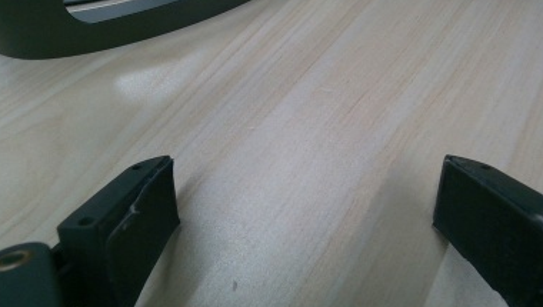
the spot at pixel (x=27, y=203) depth	10.7 centimeters
proximity winner the spot at pixel (x=402, y=42) vs the spot at pixel (x=120, y=269)	the spot at pixel (x=120, y=269)
depth of the spot at pixel (x=362, y=256)	9.9 centimeters
the spot at pixel (x=510, y=32) vs the spot at pixel (x=150, y=213) nearer camera	the spot at pixel (x=150, y=213)
camera-to-spot at pixel (x=480, y=133) distance	11.8 centimeters
